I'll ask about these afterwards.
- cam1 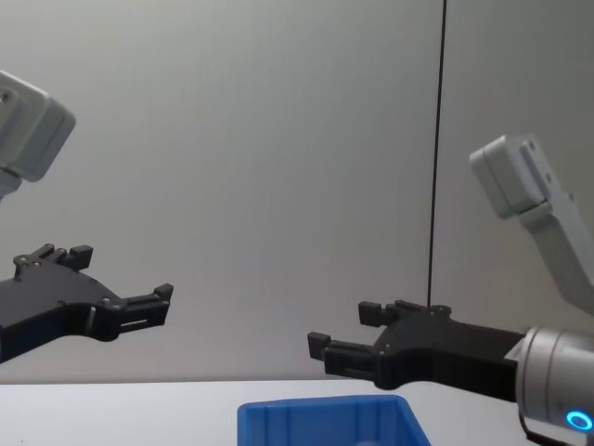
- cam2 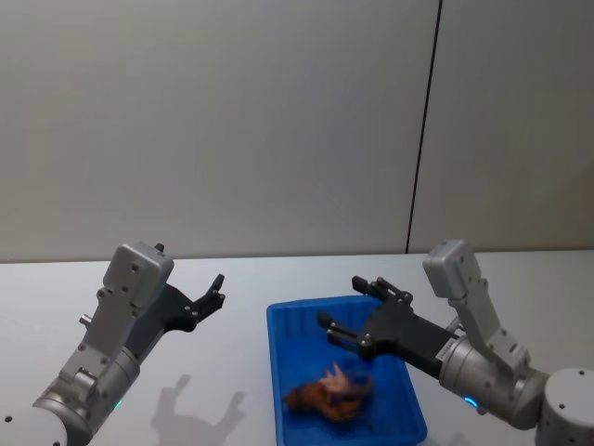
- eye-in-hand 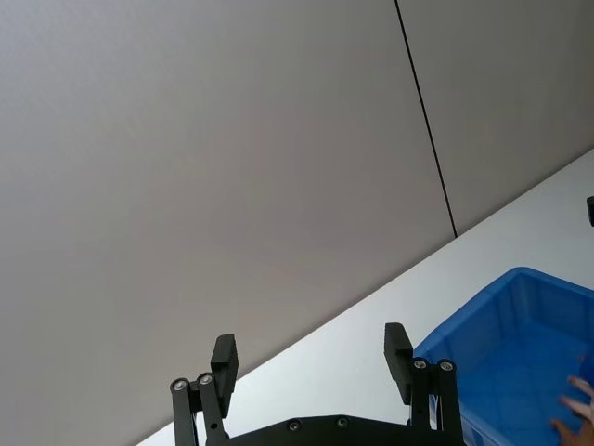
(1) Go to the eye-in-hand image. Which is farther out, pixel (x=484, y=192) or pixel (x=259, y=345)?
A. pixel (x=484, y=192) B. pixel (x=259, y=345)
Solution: A. pixel (x=484, y=192)
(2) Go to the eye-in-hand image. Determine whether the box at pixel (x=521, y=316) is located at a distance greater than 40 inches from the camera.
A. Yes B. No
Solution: B. No
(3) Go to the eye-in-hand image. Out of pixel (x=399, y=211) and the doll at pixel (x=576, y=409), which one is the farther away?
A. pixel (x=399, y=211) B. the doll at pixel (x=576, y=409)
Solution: A. pixel (x=399, y=211)
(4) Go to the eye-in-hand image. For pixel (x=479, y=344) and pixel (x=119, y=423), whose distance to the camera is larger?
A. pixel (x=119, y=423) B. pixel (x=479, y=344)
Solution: A. pixel (x=119, y=423)
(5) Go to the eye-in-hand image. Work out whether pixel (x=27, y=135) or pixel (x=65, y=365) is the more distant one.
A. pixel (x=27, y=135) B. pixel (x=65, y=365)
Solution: B. pixel (x=65, y=365)
